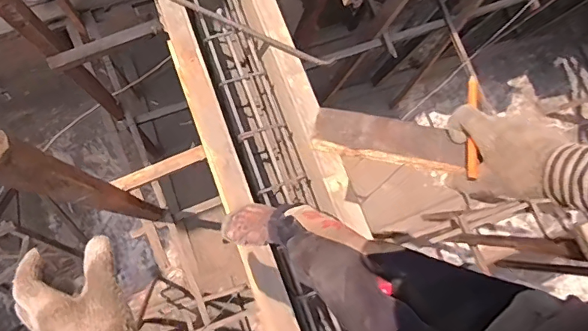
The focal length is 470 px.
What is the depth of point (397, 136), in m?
0.61
